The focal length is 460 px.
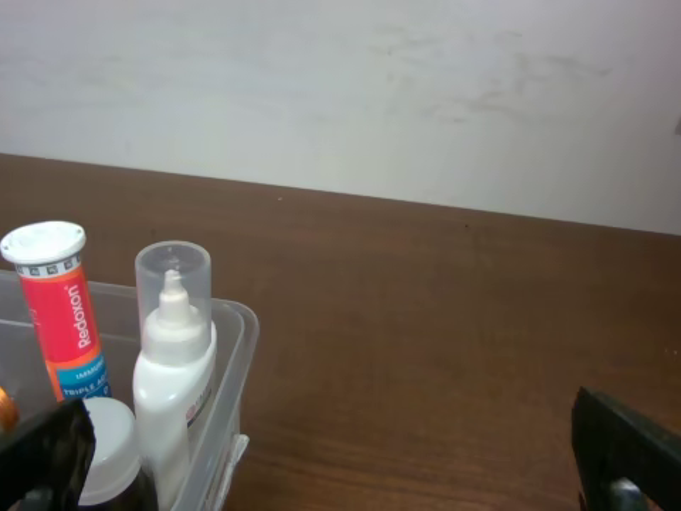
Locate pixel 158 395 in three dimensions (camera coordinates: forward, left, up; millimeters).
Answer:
(185, 75, -57)

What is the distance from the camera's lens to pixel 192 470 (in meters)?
0.17

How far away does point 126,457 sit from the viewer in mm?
149

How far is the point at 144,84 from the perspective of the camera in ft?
1.91

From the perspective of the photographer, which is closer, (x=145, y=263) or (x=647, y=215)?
(x=145, y=263)

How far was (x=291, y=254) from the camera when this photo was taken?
0.48 m

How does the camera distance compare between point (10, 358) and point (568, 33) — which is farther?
point (568, 33)

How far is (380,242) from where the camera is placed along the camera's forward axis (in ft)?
1.73

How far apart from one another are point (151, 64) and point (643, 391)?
0.62 metres

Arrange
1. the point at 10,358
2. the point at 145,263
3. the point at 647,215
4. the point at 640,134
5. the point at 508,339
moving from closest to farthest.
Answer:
the point at 145,263 → the point at 10,358 → the point at 508,339 → the point at 640,134 → the point at 647,215

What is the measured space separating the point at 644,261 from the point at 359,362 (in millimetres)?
389

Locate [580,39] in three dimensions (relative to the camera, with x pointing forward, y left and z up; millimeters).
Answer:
(517, -264, 238)

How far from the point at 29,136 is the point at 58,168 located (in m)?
0.07

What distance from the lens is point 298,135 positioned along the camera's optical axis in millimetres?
601

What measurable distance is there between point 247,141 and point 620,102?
0.45m

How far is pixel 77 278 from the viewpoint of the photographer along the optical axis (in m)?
0.20

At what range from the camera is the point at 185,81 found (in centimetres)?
57.8

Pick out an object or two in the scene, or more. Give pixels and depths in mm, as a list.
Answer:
- white wall panel (630, 100): 543 mm
- tube (56, 305): 200 mm
